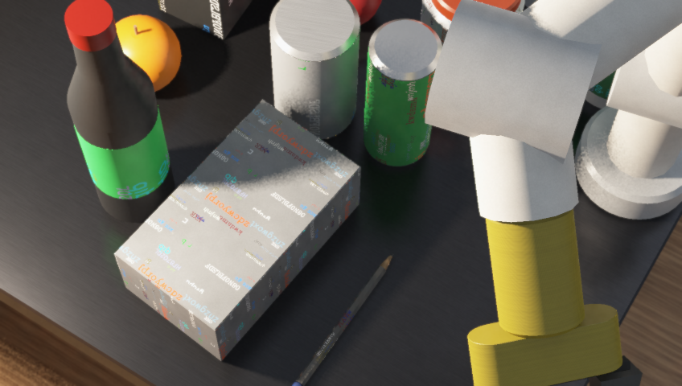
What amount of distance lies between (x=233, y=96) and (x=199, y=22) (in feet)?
0.242

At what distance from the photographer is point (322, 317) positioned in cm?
94.8

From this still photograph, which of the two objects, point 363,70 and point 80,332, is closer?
point 80,332

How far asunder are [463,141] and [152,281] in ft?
0.933

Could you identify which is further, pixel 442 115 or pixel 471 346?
pixel 471 346

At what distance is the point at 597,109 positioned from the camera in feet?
3.396

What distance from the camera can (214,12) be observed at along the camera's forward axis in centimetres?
103.2

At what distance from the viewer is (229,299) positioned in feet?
2.907

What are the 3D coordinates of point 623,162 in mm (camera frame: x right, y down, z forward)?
(214, -23, 958)

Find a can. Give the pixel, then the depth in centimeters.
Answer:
[316, 63], 91.5 centimeters

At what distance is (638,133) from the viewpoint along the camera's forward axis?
91.7 cm

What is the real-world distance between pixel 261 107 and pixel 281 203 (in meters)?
0.084

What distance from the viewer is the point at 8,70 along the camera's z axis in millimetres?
1045

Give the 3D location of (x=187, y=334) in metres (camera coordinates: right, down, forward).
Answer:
(-0.113, 0.105, 0.937)

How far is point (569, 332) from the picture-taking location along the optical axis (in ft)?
2.284

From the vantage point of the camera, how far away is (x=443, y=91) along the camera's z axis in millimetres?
648

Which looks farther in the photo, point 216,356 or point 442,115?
point 216,356

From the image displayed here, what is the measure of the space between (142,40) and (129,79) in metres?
0.156
